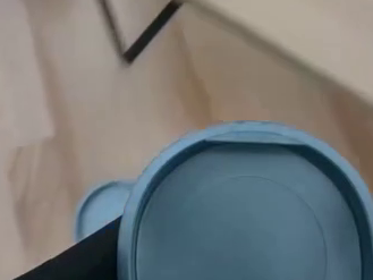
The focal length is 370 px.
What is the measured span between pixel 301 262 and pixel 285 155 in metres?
0.025

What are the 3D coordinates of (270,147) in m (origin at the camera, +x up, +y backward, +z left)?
(-0.002, -0.090, -0.021)

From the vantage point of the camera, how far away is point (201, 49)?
0.361 m

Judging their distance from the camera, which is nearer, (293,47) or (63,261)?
(63,261)

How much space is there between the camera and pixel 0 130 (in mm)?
342

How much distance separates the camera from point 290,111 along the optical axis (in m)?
0.335

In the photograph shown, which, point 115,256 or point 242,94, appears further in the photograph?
point 242,94

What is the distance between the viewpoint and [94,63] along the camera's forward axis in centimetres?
36.1

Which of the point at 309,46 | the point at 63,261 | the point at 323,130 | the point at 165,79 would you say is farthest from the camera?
the point at 165,79

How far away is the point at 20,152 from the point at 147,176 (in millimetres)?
283

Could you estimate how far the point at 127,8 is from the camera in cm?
37.9

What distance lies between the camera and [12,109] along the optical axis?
34.8 centimetres

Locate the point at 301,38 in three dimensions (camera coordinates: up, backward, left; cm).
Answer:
(5.4, -19.3, -6.1)

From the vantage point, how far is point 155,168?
8.6 cm

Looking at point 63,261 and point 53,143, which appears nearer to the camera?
point 63,261

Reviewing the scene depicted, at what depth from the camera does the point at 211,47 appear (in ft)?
1.183

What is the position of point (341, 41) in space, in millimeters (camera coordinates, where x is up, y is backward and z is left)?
(52, -191, -82)

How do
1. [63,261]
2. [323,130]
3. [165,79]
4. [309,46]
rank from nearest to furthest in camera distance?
[63,261] → [309,46] → [323,130] → [165,79]

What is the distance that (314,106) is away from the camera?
1.102 feet

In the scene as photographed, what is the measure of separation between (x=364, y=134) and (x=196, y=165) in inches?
11.23

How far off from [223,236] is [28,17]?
36.8 cm

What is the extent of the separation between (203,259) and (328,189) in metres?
0.034
